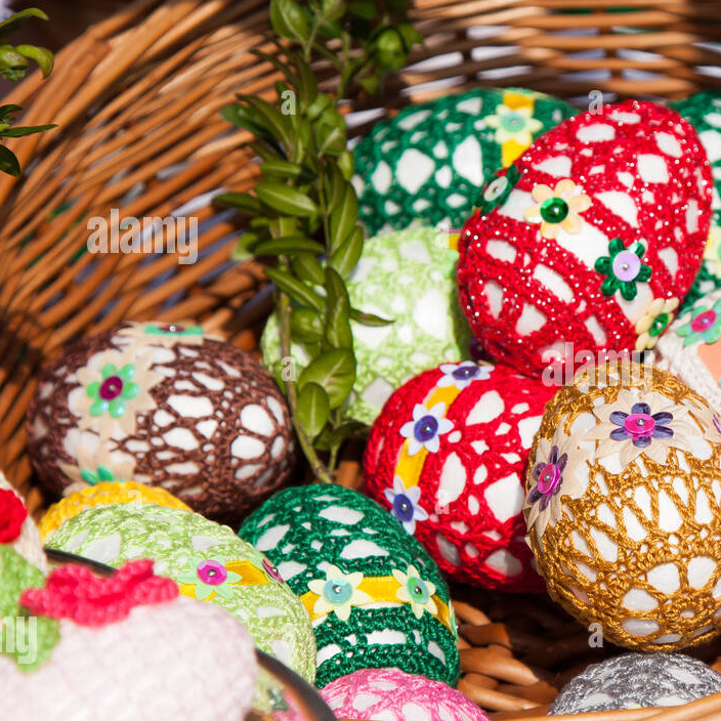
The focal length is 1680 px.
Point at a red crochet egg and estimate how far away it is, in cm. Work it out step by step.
Location: (587, 238)
Opposite edges: (489, 352), (688, 126)
Span in pixels = sqrt((688 - 489)**2 + (352 - 126)**2) = 301 px
Actual span ~ 7.0 cm
Distance = focal length * actual span / span in pixels = 1680 * 7.0 / 301 = 39.1 cm
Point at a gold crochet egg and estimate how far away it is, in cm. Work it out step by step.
Location: (644, 508)
Opposite edges: (591, 367), (694, 644)
Span in pixels = sqrt((694 - 591)**2 + (644 - 367)**2) = 296 px
Actual span ~ 6.1 cm
Distance = focal length * actual span / span in pixels = 1680 * 6.1 / 296 = 34.6 cm
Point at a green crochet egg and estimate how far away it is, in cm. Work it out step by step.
Location: (199, 570)
Opposite edges: (85, 509), (313, 635)
Span in pixels = sqrt((313 - 85)**2 + (635 - 509)**2) = 260 px
Actual span ~ 5.3 cm
Distance = focal length * actual span / span in pixels = 1680 * 5.3 / 260 = 34.2 cm
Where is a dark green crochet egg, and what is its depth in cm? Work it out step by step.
Location: (447, 155)
Opposite edges: (358, 208), (558, 99)
Span in pixels = sqrt((558 - 358)**2 + (208 - 99)**2) = 228 px
Actual span ~ 6.0 cm
Distance = focal length * actual span / span in pixels = 1680 * 6.0 / 228 = 44.2 cm
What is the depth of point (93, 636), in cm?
24.5
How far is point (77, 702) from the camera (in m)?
0.242
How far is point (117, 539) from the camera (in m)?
0.346
